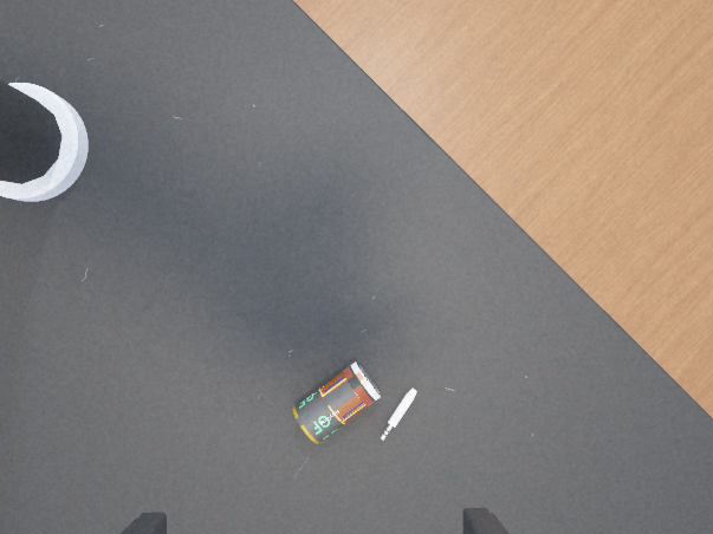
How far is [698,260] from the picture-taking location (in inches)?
44.49

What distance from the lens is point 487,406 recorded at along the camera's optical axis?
1.476ft

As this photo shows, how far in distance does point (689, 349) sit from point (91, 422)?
111.6 centimetres

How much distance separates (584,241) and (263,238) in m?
0.86

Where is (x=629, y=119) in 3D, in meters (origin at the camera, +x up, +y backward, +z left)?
(0.297, -1.129, -0.550)

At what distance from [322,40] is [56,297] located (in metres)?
0.30

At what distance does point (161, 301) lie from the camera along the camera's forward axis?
0.44m

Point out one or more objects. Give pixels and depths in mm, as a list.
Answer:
- battery (336, 403): 414 mm
- plug (400, 411): 441 mm

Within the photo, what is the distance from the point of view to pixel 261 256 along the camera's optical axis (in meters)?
0.45

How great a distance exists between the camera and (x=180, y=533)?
0.44m

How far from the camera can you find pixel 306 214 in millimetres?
448

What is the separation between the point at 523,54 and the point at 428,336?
0.88m

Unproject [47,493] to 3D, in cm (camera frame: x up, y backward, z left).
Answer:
(-18.0, -44.0, 24.5)

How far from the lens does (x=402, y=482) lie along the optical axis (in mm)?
448

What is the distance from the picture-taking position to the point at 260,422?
0.45m
